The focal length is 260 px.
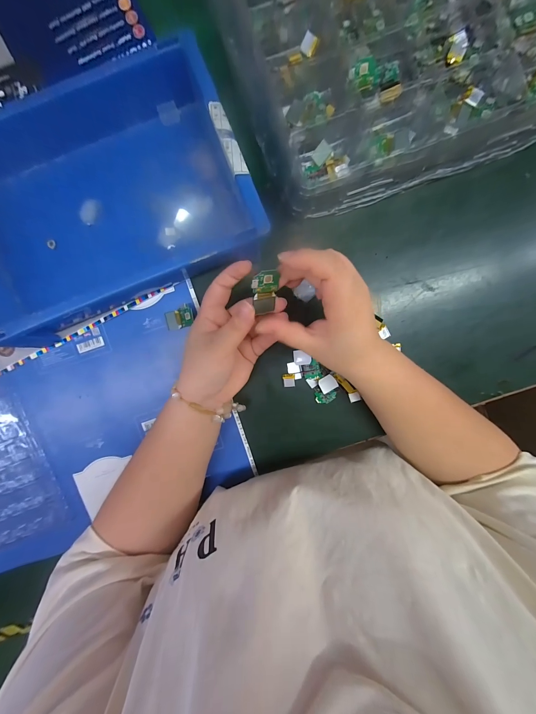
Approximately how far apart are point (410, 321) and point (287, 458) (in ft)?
0.759

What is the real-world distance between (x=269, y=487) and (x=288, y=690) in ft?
0.414

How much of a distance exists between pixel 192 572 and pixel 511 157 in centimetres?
53.8

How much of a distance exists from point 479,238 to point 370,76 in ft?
0.715

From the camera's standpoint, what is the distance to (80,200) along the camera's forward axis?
30.4 centimetres

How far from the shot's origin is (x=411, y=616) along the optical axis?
0.158 meters

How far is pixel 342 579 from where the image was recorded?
0.185 meters

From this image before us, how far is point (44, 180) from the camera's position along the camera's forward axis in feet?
1.004

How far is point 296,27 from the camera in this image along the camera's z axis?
0.262m

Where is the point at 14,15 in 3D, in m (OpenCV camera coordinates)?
(-0.303, -0.410, 0.315)

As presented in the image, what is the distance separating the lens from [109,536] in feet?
0.865

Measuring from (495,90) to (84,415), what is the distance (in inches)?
22.52

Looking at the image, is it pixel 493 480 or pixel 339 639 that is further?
pixel 493 480

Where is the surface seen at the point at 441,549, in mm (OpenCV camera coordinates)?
(123, 136, 186)

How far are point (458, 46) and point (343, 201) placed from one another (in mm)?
178

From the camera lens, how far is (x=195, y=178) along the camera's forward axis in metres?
0.305

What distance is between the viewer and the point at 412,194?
0.318m

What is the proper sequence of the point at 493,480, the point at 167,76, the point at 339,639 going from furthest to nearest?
the point at 167,76
the point at 493,480
the point at 339,639

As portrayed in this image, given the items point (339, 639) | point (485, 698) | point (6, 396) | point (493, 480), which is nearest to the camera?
point (485, 698)

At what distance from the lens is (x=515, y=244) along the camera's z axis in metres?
0.322

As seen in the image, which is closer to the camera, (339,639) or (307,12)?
(339,639)

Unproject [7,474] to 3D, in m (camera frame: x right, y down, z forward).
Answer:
(-0.322, 0.145, 0.325)
